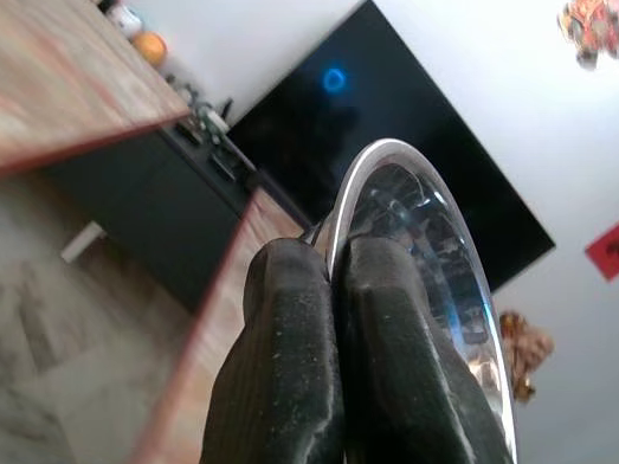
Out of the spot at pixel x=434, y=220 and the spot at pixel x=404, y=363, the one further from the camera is the spot at pixel x=434, y=220.
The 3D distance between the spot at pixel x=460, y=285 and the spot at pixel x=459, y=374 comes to 0.149 meters.
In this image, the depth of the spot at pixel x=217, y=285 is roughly 0.493 meters.
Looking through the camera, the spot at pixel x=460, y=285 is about 0.206 meters away.
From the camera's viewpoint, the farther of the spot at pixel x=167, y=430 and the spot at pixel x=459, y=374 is the spot at pixel x=167, y=430.
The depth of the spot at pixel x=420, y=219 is 0.192 meters.
